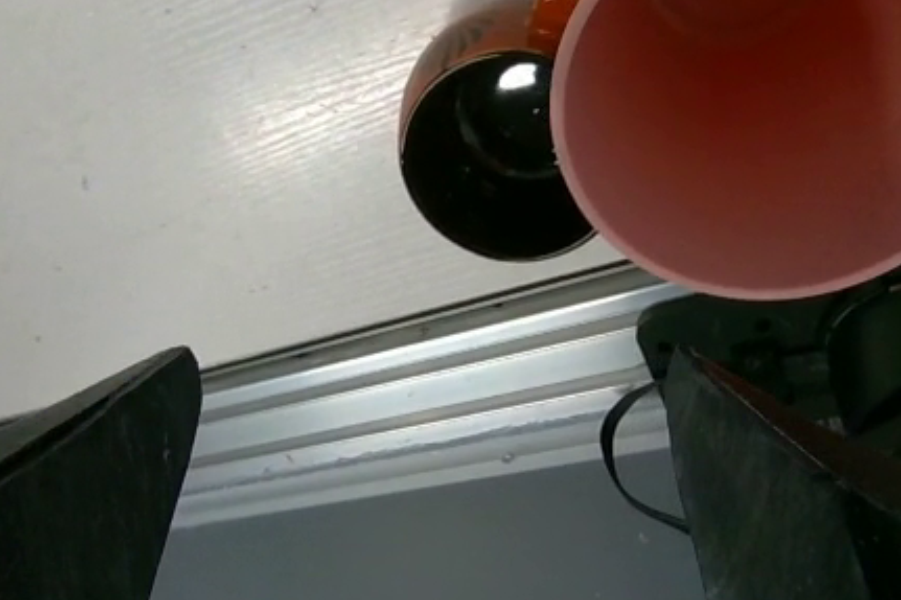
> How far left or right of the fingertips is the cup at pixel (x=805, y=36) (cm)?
right: 10.7 centimeters
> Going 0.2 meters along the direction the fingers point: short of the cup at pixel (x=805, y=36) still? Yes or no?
no
